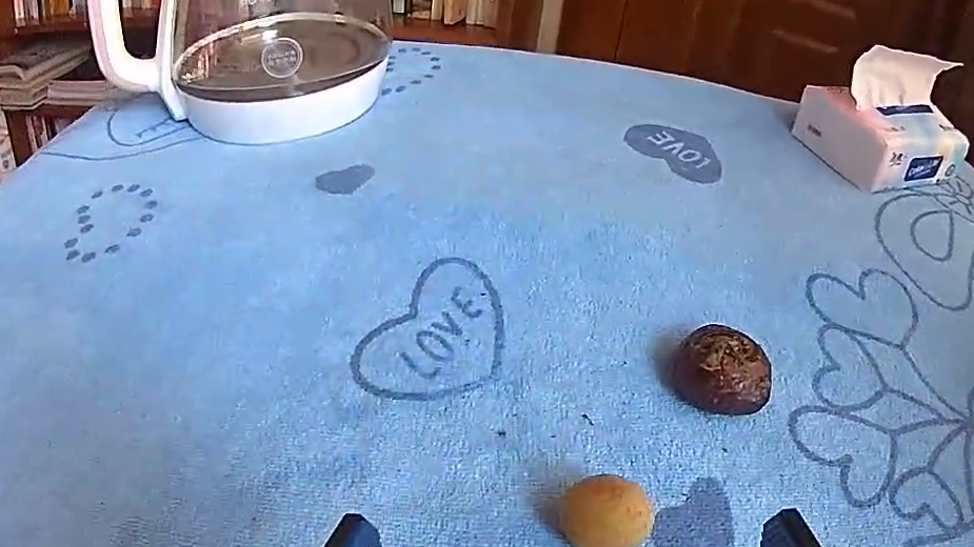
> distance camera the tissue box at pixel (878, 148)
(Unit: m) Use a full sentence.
In this image, the depth of the tissue box at pixel (878, 148) is roughly 0.409 m.
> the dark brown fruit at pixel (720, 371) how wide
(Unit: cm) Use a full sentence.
The real width of the dark brown fruit at pixel (720, 371) is roughly 3.9 cm.
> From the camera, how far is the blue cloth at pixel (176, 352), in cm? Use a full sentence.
Measured from the camera, the blue cloth at pixel (176, 352) is 22.3 cm away.
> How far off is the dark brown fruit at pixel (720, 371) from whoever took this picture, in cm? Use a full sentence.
The estimated depth of the dark brown fruit at pixel (720, 371) from the camera is 24.4 cm.
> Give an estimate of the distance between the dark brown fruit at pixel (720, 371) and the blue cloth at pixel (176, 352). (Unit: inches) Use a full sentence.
The actual distance between the dark brown fruit at pixel (720, 371) and the blue cloth at pixel (176, 352) is close to 8.5 in.
